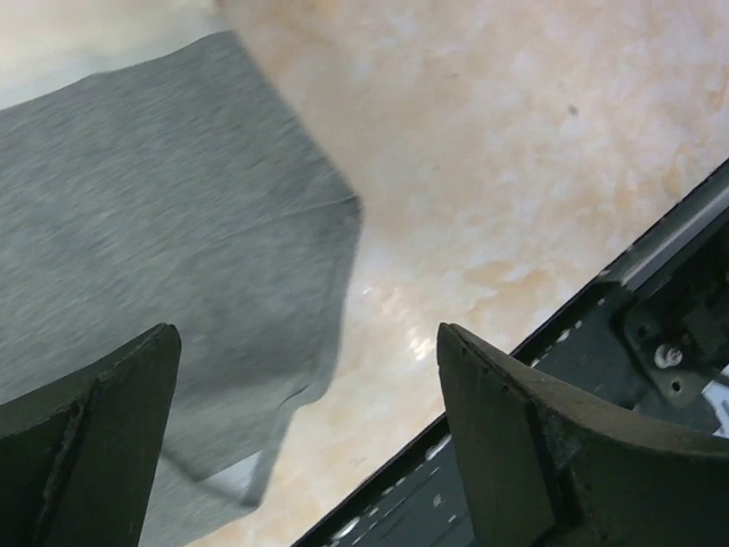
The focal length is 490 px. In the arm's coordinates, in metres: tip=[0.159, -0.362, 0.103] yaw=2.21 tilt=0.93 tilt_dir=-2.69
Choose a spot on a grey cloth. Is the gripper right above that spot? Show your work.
Grey cloth: pixel (136, 204)
Spot straight below the gripper: (261, 320)
Gap right in the image ≈ -0.058 m
Gap up in the image ≈ 0.053 m
Image right, in the arm's axes = (cos(yaw), sin(yaw)) = (cos(2.21), sin(2.21)) = (-0.597, 0.803)
Image up, in the arm's axes = (-sin(yaw), cos(yaw)) = (-0.803, -0.597)
Move = gap right * image right + gap up * image up = -0.058 * (-0.597, 0.803) + 0.053 * (-0.803, -0.597) = (-0.008, -0.078) m
Goal = tip + move = (0.159, -0.362) + (-0.008, -0.078) = (0.151, -0.440) m
Distance to move = sqrt((-0.008)^2 + (-0.078)^2) = 0.078 m
Lined up (within 0.02 m)? 0.078 >= 0.02, so no
